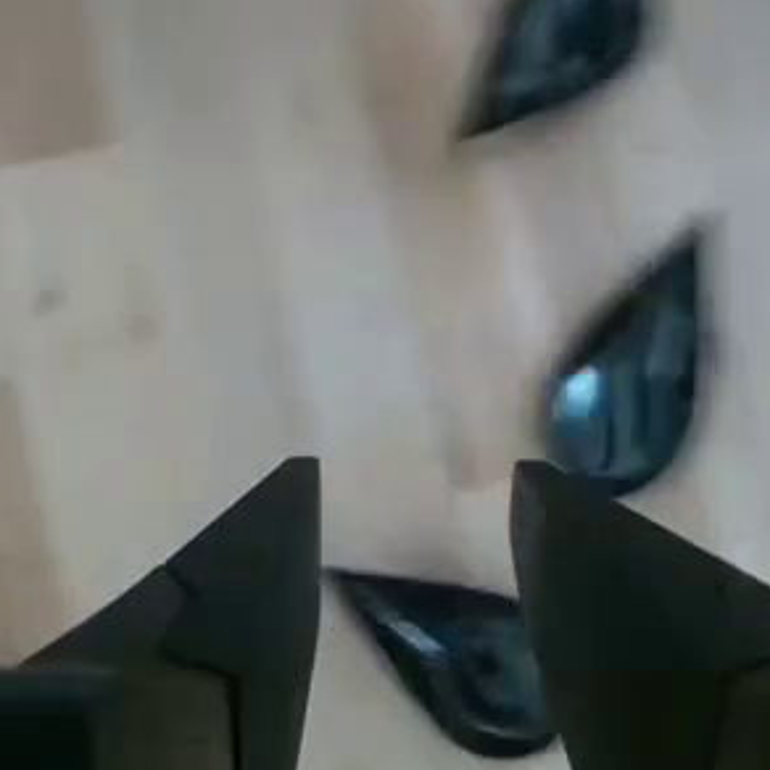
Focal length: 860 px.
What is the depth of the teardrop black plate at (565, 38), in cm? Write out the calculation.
Physical size ≈ 4.3 cm
Edge pixels: (497, 27), (615, 74)
Size in the image = sqrt((615 - 497)^2 + (74 - 27)^2) = 127 px
Distance = focal length * physical size / size in the image = 860 * 4.3 / 127 = 29.1 cm
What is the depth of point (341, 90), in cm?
30.3
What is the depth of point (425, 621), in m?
0.269
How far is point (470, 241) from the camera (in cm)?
29.7
